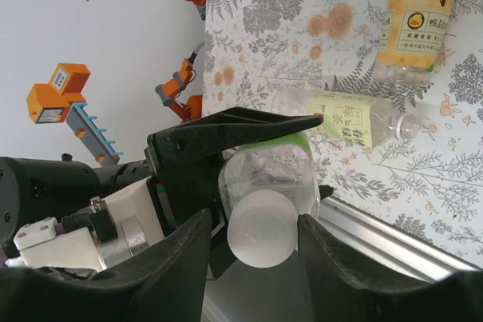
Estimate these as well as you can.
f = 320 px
<question>Which direction should the white cap located at <263, 228> be nudged, left or right, to bring it sideways toward the yellow-orange bottle located at <413, 26> in the picture?
1. right
2. left</question>
<answer>1. right</answer>
<question>If the frame were rotated by one half-turn, where would the yellow-orange bottle located at <413, 26> sit relative to the white cap located at <263, 228>, left or right?
1. left
2. right</question>
<answer>1. left</answer>
<question>Would the yellow-orange bottle located at <413, 26> take up more of the picture if it were relocated to the white cap located at <263, 228>'s position?
1. no
2. yes</question>
<answer>2. yes</answer>
<question>Would the white cap located at <263, 228> have a smaller row number than the yellow-orange bottle located at <413, 26> in an image array where row 0 is the top?
1. no
2. yes</question>
<answer>1. no</answer>
